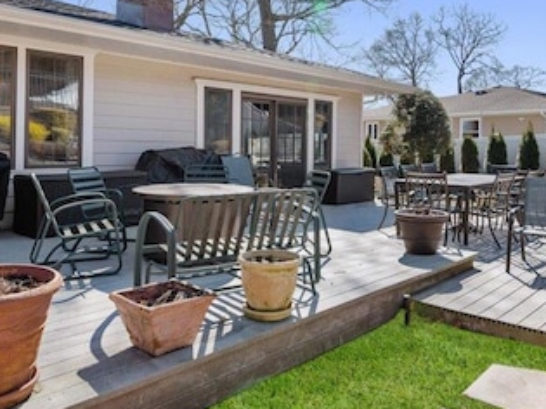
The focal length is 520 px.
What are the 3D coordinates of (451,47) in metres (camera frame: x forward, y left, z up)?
(29.49, -10.57, 9.29)

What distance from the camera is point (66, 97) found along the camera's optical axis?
655cm

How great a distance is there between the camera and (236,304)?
3.60 m

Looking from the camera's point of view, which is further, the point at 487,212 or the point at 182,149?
the point at 182,149

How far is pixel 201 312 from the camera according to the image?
2.84 m

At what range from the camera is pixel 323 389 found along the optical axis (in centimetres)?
302

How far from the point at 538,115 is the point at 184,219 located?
720 inches

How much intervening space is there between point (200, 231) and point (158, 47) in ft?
12.4

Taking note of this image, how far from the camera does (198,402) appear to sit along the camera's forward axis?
9.13 ft

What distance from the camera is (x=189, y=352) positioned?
2792 mm

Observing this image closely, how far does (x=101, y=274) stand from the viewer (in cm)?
439

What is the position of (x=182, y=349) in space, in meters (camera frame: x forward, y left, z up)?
(2.83, 0.46, -0.73)

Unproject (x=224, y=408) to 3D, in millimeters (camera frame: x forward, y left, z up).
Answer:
(2815, 237, -1021)

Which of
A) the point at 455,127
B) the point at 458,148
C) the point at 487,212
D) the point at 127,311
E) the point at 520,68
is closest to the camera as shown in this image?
the point at 127,311

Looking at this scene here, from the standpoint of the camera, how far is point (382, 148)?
17434mm

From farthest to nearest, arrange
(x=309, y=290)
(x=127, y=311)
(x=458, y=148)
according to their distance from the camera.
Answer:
1. (x=458, y=148)
2. (x=309, y=290)
3. (x=127, y=311)

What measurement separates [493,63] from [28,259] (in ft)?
99.5

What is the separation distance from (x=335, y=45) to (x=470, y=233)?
1287cm

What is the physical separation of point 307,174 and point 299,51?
32.5ft

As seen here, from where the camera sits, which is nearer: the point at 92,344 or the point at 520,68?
the point at 92,344

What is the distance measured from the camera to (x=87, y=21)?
5.78 metres

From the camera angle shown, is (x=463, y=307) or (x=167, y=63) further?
(x=167, y=63)

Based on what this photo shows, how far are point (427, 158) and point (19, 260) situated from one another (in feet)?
38.8
